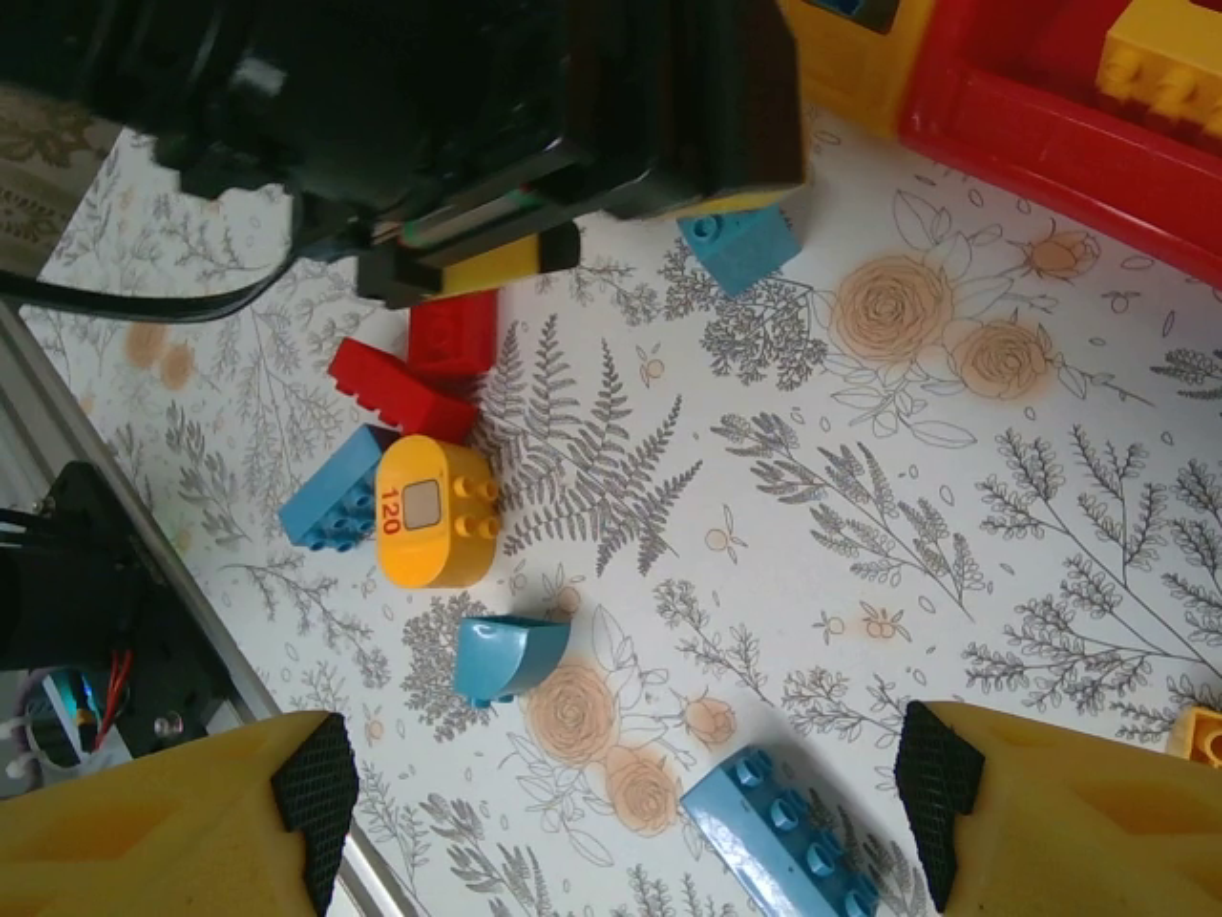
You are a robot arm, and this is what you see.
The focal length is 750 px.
Question: To nest the red frame lego seen at (x=367, y=373) onto the blue brick seen at (x=787, y=860), which horizontal direction must the red frame lego seen at (x=367, y=373) move as the camera sees it: right or left?
Answer: Right.

Question: With only the camera's flash as light, would the red frame lego seen at (x=367, y=373) receive more flash light than the blue brick seen at (x=787, y=860)?
Answer: No.

Question: To place a cup beside the blue brick seen at (x=787, y=860) on the side away from the red frame lego seen at (x=367, y=373), should it go left or right of the blue brick seen at (x=787, y=860) in the image?
Answer: Right.

Question: If the gripper ignored the item closer to the image's top edge, which of the blue brick seen at (x=787, y=860) or the red frame lego seen at (x=367, y=373) would it pick?
Answer: The blue brick.

Question: With one ping from a sonar on the camera, would it pick up the echo off the red frame lego seen at (x=367, y=373) after the one off the blue brick seen at (x=787, y=860)?
Answer: Yes.

